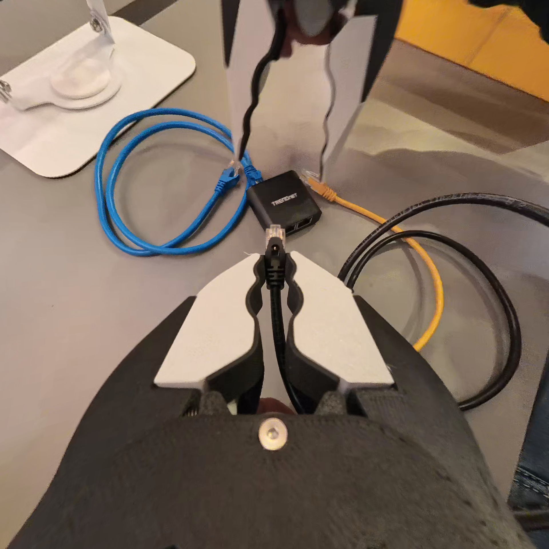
pixel column 285, row 5 distance from viewpoint (cm): 15
pixel column 466, row 29 behind pixel column 221, row 470 (depth) (cm): 23
lens-to-pixel column 137, row 281 distance (cm): 20
depth to pixel column 356, row 136 (cm): 26
pixel column 236, row 131 camera depth (cm): 19
estimated depth of pixel column 469, row 240 (cm): 22
